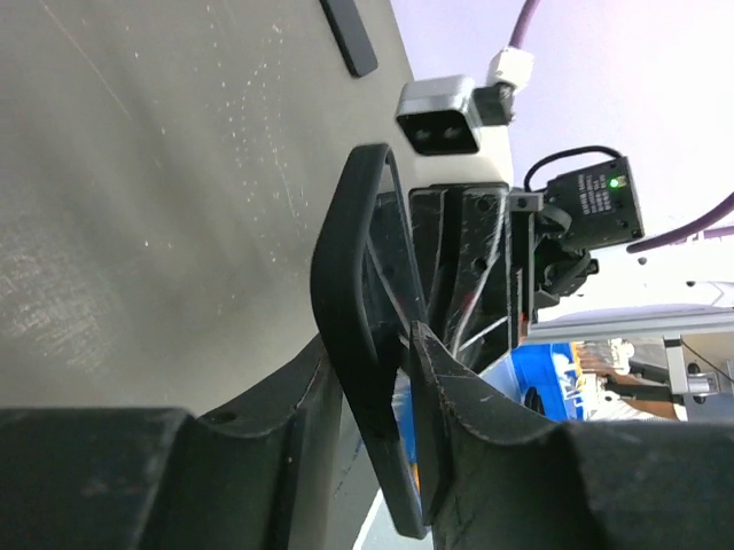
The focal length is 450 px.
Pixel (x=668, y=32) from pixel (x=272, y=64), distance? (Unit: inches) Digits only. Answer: 22
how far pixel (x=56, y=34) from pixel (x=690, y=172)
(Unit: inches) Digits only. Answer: 31
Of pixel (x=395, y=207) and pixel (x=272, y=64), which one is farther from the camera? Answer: pixel (x=272, y=64)
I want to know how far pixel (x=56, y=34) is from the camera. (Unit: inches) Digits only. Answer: 10
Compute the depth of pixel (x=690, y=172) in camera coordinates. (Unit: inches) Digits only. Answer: 26
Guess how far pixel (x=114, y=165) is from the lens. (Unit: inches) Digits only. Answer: 10
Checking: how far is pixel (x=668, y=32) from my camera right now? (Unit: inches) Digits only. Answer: 24
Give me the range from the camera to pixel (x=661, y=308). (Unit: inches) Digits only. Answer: 30
